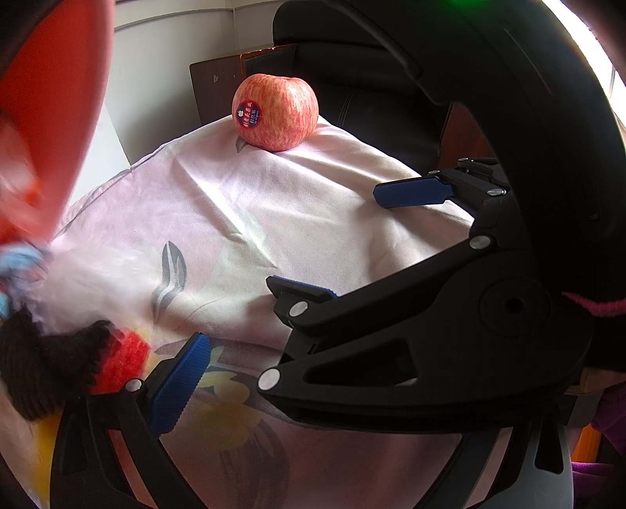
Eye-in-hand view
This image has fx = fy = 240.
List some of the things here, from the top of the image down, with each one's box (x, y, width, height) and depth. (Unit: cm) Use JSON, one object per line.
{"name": "black leather chair", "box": [245, 0, 203, 174], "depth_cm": 78.1}
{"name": "red apple", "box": [232, 74, 86, 78], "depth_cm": 16.9}

